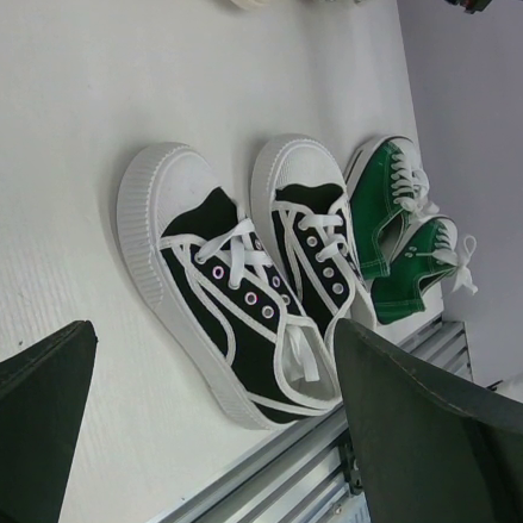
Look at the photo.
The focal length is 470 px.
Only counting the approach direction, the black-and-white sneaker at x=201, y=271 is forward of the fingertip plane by 12.6 cm.
